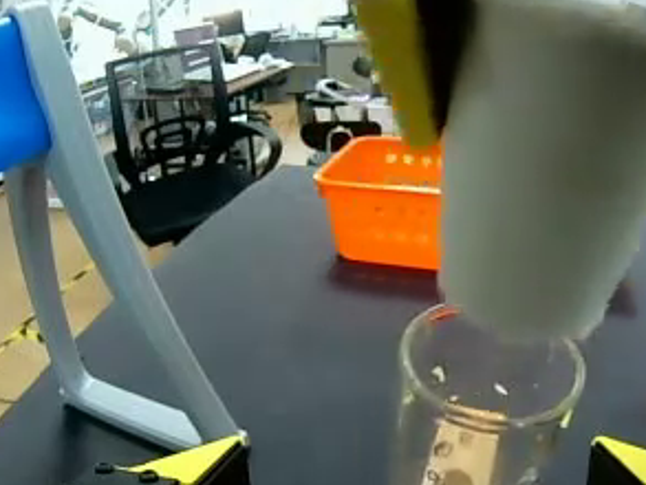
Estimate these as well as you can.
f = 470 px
1. Would you say point 25,263 or point 87,234 is farther from the camera? Tell me briefly.
My answer is point 25,263.
2. Would you say point 102,20 or point 159,69 is farther from the camera? Tell me briefly.
My answer is point 102,20.
3. Would you say point 228,195 or point 228,316 is farther from the camera? Tell me briefly.
My answer is point 228,195.
4. How far off is point 256,483 from whoever took this picture? Measure in cm. Tell me briefly.
It's about 25.5 cm away.
5. how far point 87,234 from point 256,483
Measure in cm. Tell me briefly.
Around 17.2 cm, point to point.
6. Between point 102,20 and point 159,69, what's the distance? Measure in cm. Tell me briefly.
Around 109.9 cm, point to point.
